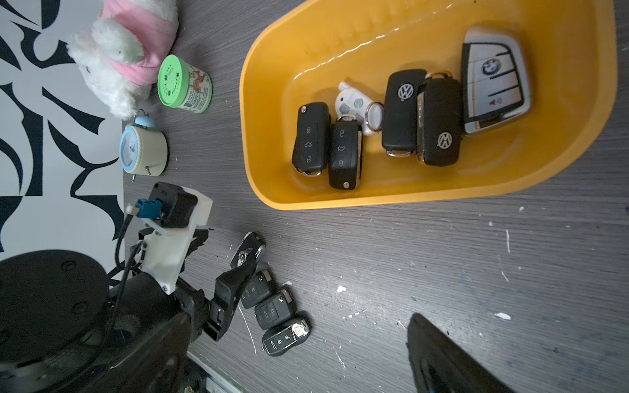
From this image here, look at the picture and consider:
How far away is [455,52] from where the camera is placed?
0.600 feet

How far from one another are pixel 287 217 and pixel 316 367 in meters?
0.18

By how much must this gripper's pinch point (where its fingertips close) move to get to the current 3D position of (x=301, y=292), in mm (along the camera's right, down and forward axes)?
(-6, 65, 191)

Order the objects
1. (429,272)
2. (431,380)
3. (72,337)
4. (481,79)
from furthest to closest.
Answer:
(429,272) > (481,79) > (72,337) > (431,380)

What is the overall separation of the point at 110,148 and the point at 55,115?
11.2 cm

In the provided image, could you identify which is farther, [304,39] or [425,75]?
[304,39]

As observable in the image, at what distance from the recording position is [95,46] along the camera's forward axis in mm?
359

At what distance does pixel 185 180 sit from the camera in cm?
42.4

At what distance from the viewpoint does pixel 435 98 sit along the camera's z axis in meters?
0.17

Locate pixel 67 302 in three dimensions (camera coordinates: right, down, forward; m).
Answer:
(-0.135, 0.056, 0.125)

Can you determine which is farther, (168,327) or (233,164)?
(233,164)

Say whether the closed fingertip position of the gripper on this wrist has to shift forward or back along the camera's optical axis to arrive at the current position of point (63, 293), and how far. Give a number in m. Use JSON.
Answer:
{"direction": "forward", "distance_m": 0.031}

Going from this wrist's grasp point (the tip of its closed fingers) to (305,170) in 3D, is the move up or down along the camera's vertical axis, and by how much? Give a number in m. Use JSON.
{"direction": "up", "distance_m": 0.077}

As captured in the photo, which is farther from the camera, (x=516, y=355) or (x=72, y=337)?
(x=516, y=355)

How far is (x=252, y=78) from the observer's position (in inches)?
9.08

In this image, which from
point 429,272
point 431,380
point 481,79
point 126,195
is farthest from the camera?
point 126,195

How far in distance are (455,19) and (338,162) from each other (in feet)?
0.47

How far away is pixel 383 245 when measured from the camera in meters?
0.23

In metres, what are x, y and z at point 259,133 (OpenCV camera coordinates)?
(-0.050, -0.065, 0.242)

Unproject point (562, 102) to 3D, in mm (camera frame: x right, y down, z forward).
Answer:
(158, -54, 134)

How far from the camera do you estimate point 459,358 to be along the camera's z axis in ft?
0.22

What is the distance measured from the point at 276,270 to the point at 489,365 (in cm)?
23.2

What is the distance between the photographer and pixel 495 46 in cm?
15.9

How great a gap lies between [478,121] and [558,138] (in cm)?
4.7

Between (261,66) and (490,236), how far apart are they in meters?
0.26

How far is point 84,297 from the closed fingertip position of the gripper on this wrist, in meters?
0.14

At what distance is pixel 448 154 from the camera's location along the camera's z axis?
174 mm
